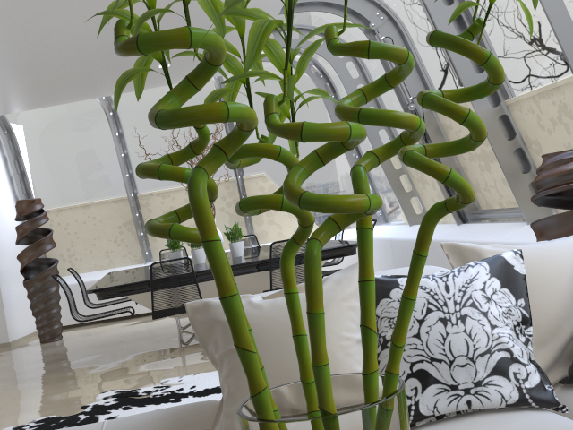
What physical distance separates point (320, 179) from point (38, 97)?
4037 millimetres

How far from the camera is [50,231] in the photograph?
10256 millimetres

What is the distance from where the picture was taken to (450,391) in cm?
228

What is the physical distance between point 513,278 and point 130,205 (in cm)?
914

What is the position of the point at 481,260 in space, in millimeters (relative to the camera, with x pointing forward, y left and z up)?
(2596, -640, -148)

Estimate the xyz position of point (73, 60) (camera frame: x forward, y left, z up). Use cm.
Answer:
(763, 203, 148)

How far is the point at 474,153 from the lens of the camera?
734 centimetres

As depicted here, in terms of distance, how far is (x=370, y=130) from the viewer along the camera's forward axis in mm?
9348

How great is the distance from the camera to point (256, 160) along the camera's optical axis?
1.13 m

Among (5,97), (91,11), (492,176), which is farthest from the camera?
(5,97)

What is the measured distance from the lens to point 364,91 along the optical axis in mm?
1026

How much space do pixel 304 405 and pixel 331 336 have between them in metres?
1.29

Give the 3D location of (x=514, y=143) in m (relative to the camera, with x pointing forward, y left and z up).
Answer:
(6.36, -1.84, 0.57)

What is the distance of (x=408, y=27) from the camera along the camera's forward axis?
7584 mm

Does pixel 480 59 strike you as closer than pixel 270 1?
Yes

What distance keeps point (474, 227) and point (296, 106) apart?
4262 millimetres

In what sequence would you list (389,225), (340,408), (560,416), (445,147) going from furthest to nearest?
(389,225) > (560,416) > (340,408) > (445,147)

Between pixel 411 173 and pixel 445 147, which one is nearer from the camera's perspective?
pixel 445 147

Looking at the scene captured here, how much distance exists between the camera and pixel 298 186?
0.80m

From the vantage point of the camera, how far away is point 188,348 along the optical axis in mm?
7689

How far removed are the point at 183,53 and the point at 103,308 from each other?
34.7 ft

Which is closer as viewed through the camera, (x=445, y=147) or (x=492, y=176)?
(x=445, y=147)

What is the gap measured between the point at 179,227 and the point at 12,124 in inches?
428
